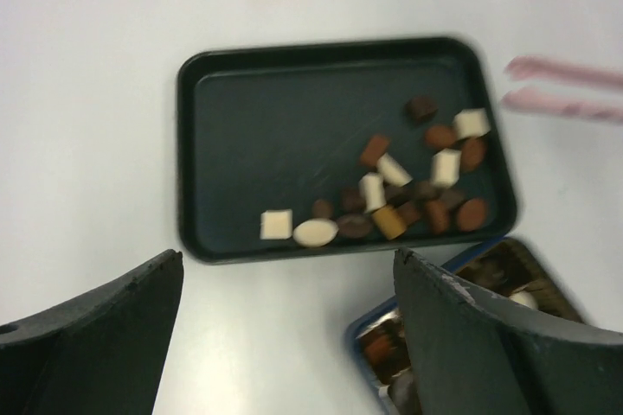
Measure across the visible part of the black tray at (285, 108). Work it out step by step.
True span ≈ 33.8 cm
Edges: (178, 159), (499, 135)
Span in pixels = √((499 − 178)² + (159 − 135)²) = 322 px
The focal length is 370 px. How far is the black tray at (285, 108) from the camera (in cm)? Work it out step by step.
Depth = focal length × true span ÷ span in pixels = 370 × 33.8 ÷ 322 = 38.8 cm
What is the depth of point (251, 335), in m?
0.357
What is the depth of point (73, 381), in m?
0.074
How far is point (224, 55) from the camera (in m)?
0.420
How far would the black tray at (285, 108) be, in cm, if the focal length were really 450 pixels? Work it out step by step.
Depth = focal length × true span ÷ span in pixels = 450 × 33.8 ÷ 322 = 47.2 cm
